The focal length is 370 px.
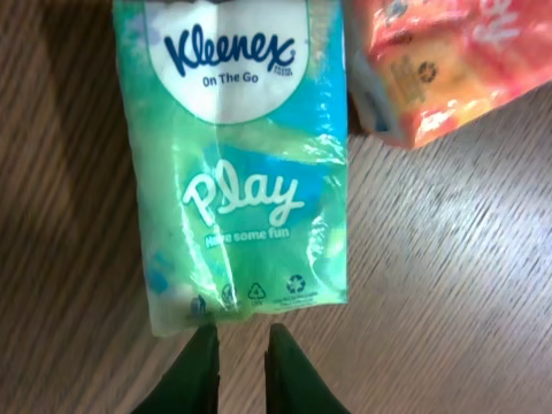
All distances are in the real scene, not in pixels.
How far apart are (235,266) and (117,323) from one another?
0.053 metres

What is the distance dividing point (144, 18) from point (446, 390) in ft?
0.525

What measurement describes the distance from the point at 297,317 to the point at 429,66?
8.4cm

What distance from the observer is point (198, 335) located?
0.269 feet

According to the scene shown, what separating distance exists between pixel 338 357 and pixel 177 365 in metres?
0.079

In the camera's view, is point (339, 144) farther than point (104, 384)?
No

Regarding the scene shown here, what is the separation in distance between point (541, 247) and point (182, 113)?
137 mm

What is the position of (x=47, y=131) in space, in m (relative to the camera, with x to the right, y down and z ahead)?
(-0.063, -0.021, 0.098)

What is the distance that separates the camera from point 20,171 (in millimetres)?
98

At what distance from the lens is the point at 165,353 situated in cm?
11.8

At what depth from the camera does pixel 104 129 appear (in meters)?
0.101

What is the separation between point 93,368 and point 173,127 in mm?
85

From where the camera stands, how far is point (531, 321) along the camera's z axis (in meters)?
0.150

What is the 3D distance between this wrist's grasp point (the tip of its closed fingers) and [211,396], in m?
0.018

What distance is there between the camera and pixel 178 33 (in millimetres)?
77

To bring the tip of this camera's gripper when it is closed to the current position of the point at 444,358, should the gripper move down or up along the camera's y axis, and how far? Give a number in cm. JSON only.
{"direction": "down", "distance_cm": 2.2}

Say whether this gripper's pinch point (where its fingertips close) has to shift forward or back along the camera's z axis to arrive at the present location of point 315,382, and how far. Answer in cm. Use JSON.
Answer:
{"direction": "back", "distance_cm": 3.0}

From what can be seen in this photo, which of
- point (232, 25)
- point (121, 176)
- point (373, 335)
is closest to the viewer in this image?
point (232, 25)

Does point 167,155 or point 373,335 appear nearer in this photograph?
point 167,155

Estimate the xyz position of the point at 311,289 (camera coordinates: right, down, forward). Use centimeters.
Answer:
(0.8, 1.9, 8.9)

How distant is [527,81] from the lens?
9.6 centimetres

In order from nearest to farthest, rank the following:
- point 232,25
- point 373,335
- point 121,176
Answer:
1. point 232,25
2. point 121,176
3. point 373,335

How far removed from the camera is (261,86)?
0.081 m

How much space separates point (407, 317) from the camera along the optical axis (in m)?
0.137

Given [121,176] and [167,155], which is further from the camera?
[121,176]

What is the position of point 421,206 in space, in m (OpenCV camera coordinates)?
(0.048, 0.000, 0.129)

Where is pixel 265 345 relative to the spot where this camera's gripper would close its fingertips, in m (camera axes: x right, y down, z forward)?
(0.005, 0.012, 0.032)
